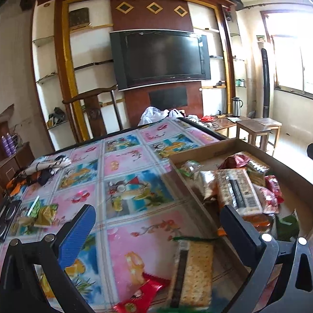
I'd like to know the distance between the spot at (x=75, y=170) and the tabletop seen at (x=120, y=168). Report lengths in m. Reply in plain English.
Answer:
Approximately 0.163 m.
Give me the range from the camera to the spot at (x=81, y=222). Report lengths in m. Reply in plain English.
Answer:
Its depth is about 0.081 m.
Compare the depth of the spot at (x=75, y=266) and the tabletop seen at (x=120, y=168); which is closer to the camera? Reply in plain English.
Answer:
The spot at (x=75, y=266) is the nearer one.
When you look at this picture and think about how far things are from the camera, which would you say is nearer, the spot at (x=138, y=194) or the spot at (x=160, y=257)? Reply in plain English.
Answer:
The spot at (x=160, y=257) is in front.
Depth check: which is nearer the camera, the spot at (x=153, y=49) or the spot at (x=201, y=286)? Reply in plain English.
Answer:
The spot at (x=201, y=286), it seems.
How far off is the spot at (x=75, y=170) from whoever took this picture in m? Reply in plain English.
Answer:
Around 0.415 m.
How far would I have to move to get from the spot at (x=81, y=222) to the spot at (x=75, y=266) in a straight line in m? Reply in plain English.
Answer:
~0.160 m
